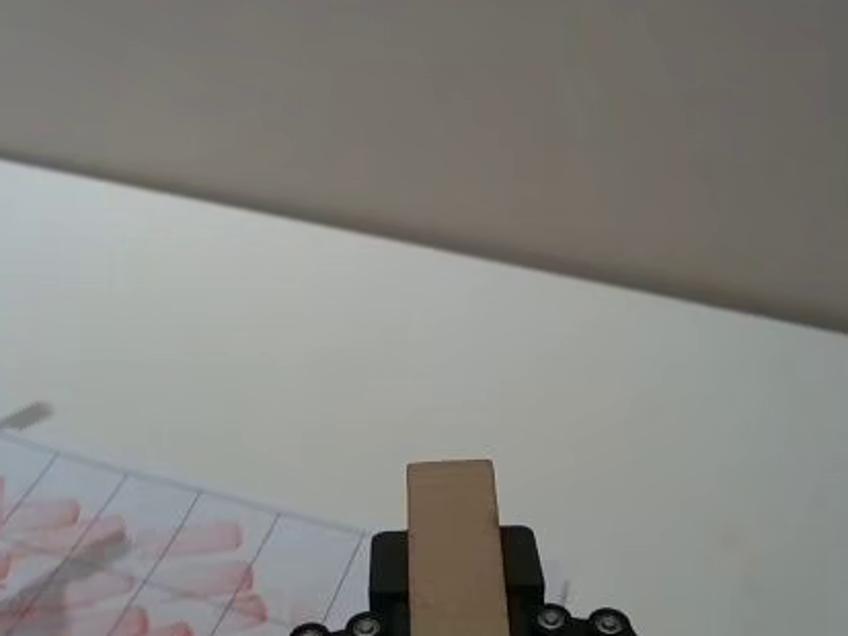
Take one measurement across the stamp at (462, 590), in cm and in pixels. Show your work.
Actual span: about 1.8 cm
Edge pixels: (407, 590), (510, 590)
Span in the image = 510 - 407 = 103 px
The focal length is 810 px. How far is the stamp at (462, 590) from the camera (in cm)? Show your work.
Distance = focal length * actual span / span in the image = 810 * 1.8 / 103 = 14.2 cm
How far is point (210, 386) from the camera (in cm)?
34.2
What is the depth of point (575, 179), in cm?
38.1
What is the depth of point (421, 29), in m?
0.37
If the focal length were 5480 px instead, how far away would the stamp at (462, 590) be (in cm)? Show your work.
Distance = focal length * actual span / span in the image = 5480 * 1.8 / 103 = 95.8 cm
